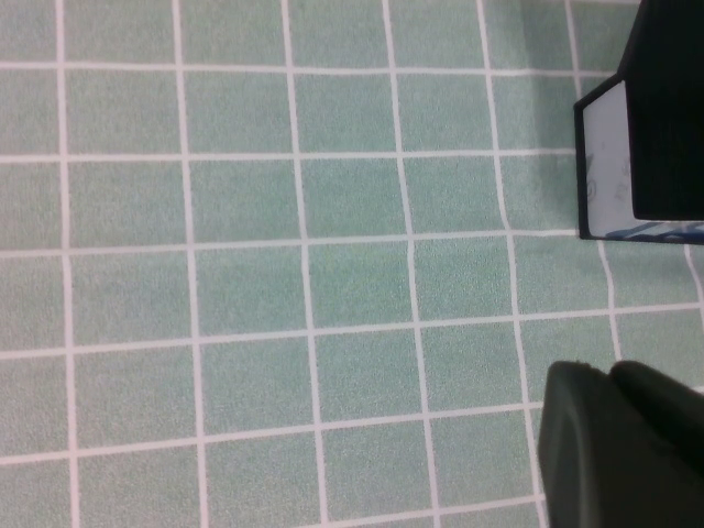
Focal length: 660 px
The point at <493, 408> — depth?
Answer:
About 28.2 cm.
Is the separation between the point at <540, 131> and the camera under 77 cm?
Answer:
Yes.
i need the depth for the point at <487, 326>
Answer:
About 28.8 cm.
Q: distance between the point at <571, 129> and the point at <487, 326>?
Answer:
About 10.3 cm.
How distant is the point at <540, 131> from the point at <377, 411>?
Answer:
About 14.9 cm.
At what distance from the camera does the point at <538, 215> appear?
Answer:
About 30.1 cm.
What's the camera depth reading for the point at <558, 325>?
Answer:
About 29.5 cm.
